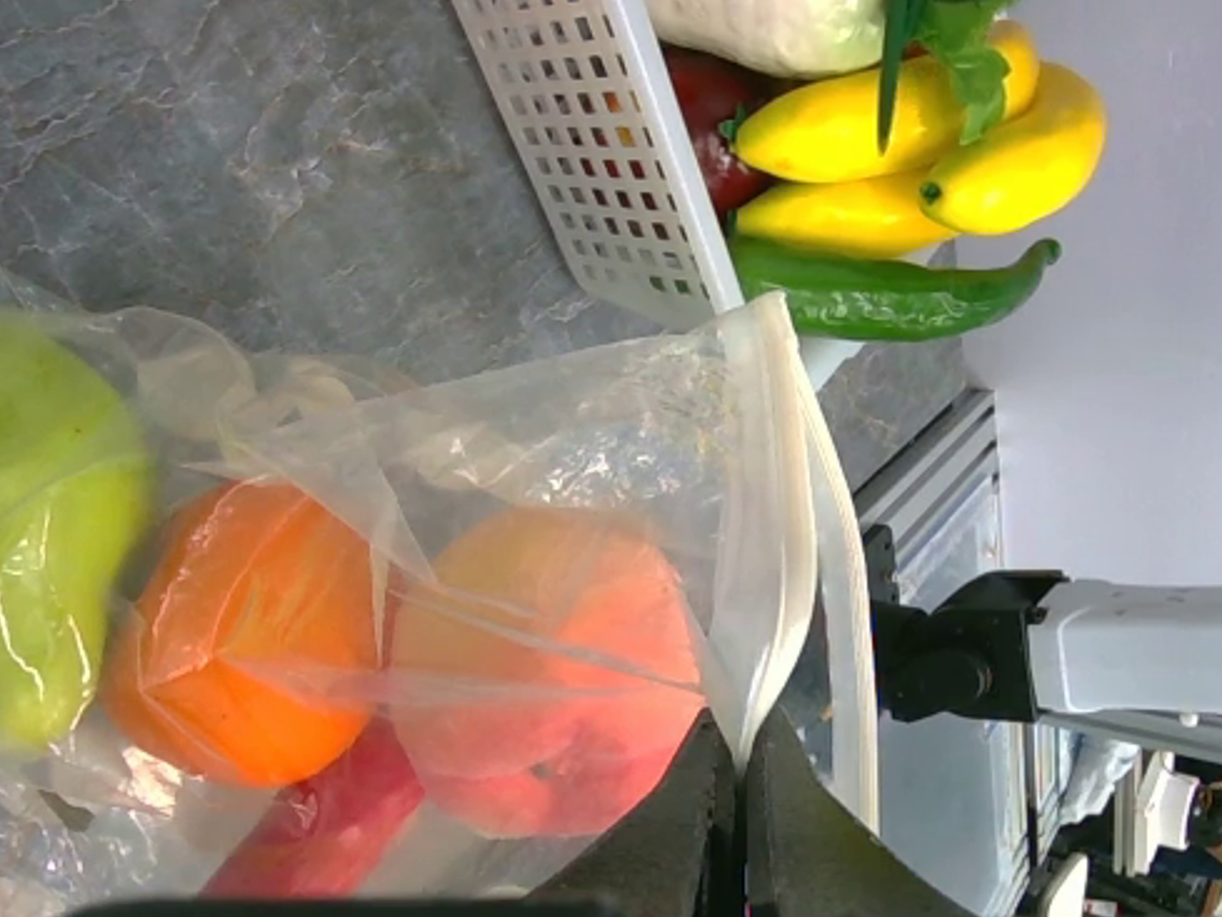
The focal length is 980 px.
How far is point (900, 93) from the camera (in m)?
0.328
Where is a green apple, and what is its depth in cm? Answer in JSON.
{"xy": [41, 446], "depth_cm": 20.2}
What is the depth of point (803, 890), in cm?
8.3
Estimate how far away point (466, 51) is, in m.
0.337
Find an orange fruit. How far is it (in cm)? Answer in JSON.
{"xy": [246, 645], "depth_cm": 20.9}
